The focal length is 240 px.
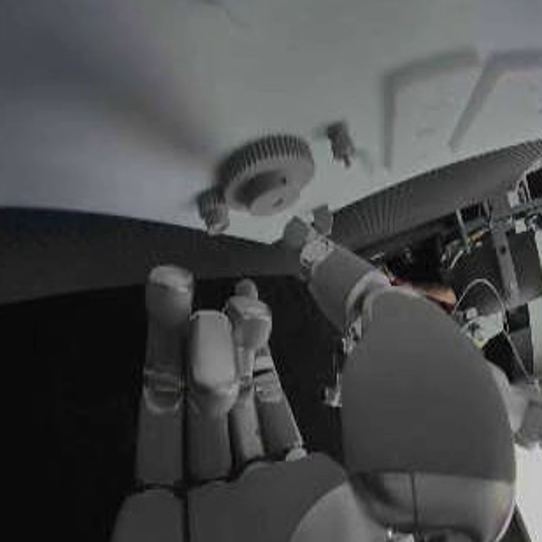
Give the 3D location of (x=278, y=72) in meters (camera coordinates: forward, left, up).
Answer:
(0.088, -0.001, 0.066)

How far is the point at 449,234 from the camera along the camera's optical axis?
42.11 inches

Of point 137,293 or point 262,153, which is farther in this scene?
point 137,293

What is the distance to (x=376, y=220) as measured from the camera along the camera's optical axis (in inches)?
15.87

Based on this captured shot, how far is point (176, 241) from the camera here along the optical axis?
0.718 ft

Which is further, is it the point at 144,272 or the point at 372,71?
the point at 144,272

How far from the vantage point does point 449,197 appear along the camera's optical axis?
368 mm

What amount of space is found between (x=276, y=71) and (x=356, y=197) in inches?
7.63

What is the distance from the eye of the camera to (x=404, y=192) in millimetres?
289

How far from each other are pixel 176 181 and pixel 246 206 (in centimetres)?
4.4

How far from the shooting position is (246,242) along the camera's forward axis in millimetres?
297

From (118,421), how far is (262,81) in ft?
0.97

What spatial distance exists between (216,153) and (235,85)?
41 millimetres

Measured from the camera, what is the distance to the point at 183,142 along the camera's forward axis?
0.11m

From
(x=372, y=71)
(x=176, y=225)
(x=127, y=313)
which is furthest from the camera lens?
(x=127, y=313)

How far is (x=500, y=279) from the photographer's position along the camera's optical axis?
0.81 meters

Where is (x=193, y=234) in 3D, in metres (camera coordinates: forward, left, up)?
(0.220, 0.072, 0.029)

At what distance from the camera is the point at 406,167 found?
201mm

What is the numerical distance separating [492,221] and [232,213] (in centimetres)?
120.7

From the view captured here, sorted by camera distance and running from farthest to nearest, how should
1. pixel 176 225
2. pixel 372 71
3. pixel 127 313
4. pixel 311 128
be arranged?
pixel 127 313 > pixel 176 225 > pixel 311 128 > pixel 372 71

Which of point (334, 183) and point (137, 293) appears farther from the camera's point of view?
point (137, 293)

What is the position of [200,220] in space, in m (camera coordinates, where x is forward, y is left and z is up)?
(0.188, 0.056, 0.033)

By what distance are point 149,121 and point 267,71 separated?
50mm
